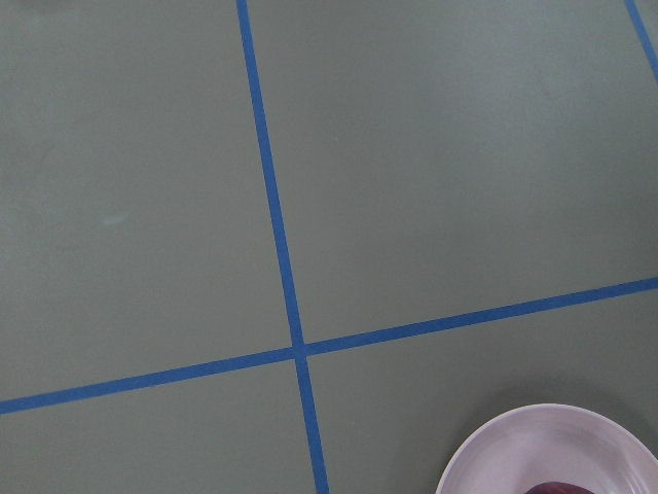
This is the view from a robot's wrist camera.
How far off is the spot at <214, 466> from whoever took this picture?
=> I'd say 15in.
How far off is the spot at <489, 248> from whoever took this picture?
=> I'd say 17in.
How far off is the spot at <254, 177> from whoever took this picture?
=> I'd say 17in.
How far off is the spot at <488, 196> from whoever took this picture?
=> I'd say 17in.
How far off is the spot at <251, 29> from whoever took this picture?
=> I'd say 19in.
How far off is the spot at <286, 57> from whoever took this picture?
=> I'd say 18in.
